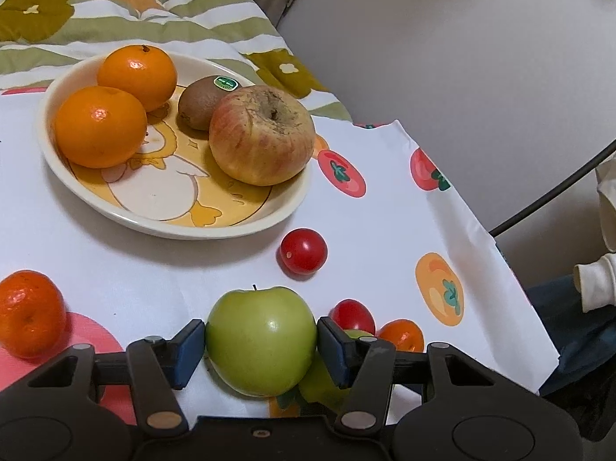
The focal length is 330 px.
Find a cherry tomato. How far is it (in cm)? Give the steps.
Location: (303, 252)
Endpoints: (285, 236), (318, 269)
Span in pixels = √((318 - 285)² + (269 - 236)²) = 47 px
True span ≈ 3.1 cm
Depth = focal length × true span / span in pixels = 330 × 3.1 / 47 = 21.8 cm
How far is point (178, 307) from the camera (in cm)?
17.4
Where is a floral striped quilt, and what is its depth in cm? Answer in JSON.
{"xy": [89, 25], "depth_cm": 50.4}
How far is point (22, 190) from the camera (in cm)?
16.0
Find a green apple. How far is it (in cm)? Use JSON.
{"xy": [262, 340], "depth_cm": 13.2}
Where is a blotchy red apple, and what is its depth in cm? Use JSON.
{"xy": [262, 135], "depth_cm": 18.7}
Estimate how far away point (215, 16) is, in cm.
77.7
